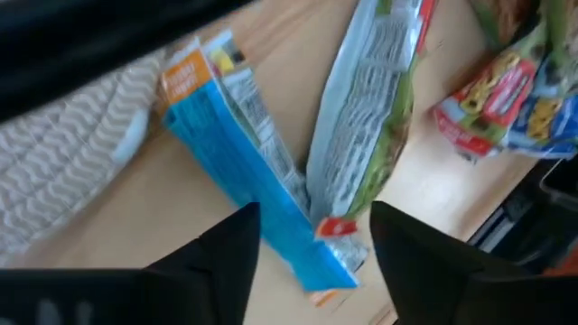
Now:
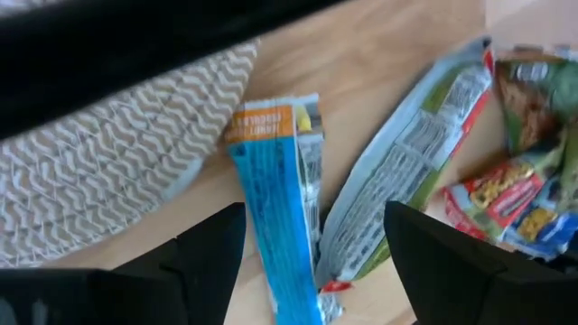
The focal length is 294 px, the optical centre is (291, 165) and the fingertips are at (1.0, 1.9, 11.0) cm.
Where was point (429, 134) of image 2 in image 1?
[389, 38]
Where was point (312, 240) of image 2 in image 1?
[293, 186]
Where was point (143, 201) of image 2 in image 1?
[94, 169]
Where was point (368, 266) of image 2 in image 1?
[361, 194]
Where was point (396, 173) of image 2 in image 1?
[369, 92]
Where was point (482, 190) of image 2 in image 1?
[472, 95]
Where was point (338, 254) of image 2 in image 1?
[326, 190]
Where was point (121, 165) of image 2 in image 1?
[59, 134]
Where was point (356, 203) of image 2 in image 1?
[335, 135]
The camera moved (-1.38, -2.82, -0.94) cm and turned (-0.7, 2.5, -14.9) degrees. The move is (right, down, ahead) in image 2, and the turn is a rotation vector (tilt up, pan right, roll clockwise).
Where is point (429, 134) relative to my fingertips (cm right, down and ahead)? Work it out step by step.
In image 1: (389, 38)
Lens distortion: small
Corrected for the turn = (389, 38) rotated by (0.7, -2.5, 14.9) degrees = (405, 63)
Parallax in y = 63 − 134 = -71 px
Pixels from centre = 63 − 165 = -102 px
Depth = (focal length × move down − pixels from centre × move ahead) / parallax = (294 × (-2.82) − (-102) × (-0.94)) / (-71) = (-829.08 − 95.88) / (-71) = -924.96 / (-71) = 13.0 cm
Right of the camera = (x − centre x) × depth / focal length = (429 − 291) × 13.0 / 294 = 6.1 cm
Down from the camera = (y − centre y) × depth / focal length = (134 − 165) × 13.0 / 294 = -1.4 cm
Offset = (right, down, depth) − fingertips = (6.1, -1.4, 13.0) − (1.0, 1.9, 11.0) = (5.1, -3.3, 2.0) cm
Between the fingers? no
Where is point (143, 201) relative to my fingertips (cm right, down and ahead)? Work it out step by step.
In image 1: (94, 169)
Lens distortion: small
Corrected for the turn = (94, 169) rotated by (0.7, -2.5, 14.9) degrees = (81, 111)
Parallax in y = 111 − 201 = -90 px
Pixels from centre = 111 − 165 = -54 px
Depth = (focal length × move down − pixels from centre × move ahead) / parallax = (294 × (-2.82) − (-54) × (-0.94)) / (-90) = (-829.08 − 50.76) / (-90) = -879.84 / (-90) = 9.8 cm
Right of the camera = (x − centre x) × depth / focal length = (143 − 291) × 9.8 / 294 = -4.9 cm
Down from the camera = (y − centre y) × depth / focal length = (201 − 165) × 9.8 / 294 = 1.2 cm
Offset = (right, down, depth) − fingertips = (-4.9, 1.2, 9.8) − (1.0, 1.9, 11.0) = (-5.9, -0.7, -1.2) cm
Between the fingers? no
